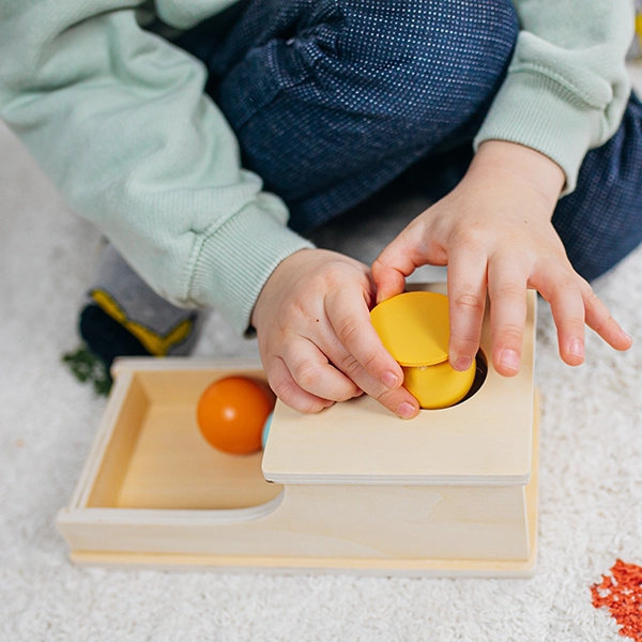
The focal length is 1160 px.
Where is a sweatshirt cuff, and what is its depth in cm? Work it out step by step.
Location: (543, 121)
Edge pixels: (497, 94), (589, 147)
Size in pixels = sqrt((589 - 497)^2 + (147 - 94)^2) = 106 px
Actual size: about 6.0 cm
Depth = focal length * actual size / size in pixels = 1160 * 6.0 / 106 = 65.7 cm
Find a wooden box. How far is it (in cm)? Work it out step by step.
Location: (310, 482)
Edge pixels: (79, 482), (535, 482)
Size in pixels = 535 - 79 = 456 px
Actual size: about 23.7 cm
Depth = focal length * actual size / size in pixels = 1160 * 23.7 / 456 = 60.3 cm
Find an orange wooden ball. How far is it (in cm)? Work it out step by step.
Location: (234, 414)
Edge pixels: (223, 451), (246, 377)
Size in pixels = sqrt((246 - 223)^2 + (451 - 377)^2) = 77 px
Actual size: about 4.4 cm
Depth = focal length * actual size / size in pixels = 1160 * 4.4 / 77 = 66.3 cm
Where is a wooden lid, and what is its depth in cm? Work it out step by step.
Location: (416, 441)
Edge pixels: (262, 464), (532, 415)
Size in pixels = sqrt((532 - 262)^2 + (464 - 415)^2) = 274 px
Actual size: about 13.3 cm
Depth = focal length * actual size / size in pixels = 1160 * 13.3 / 274 = 56.3 cm
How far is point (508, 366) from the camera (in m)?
0.52
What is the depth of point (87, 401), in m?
0.75
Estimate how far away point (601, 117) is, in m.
0.68
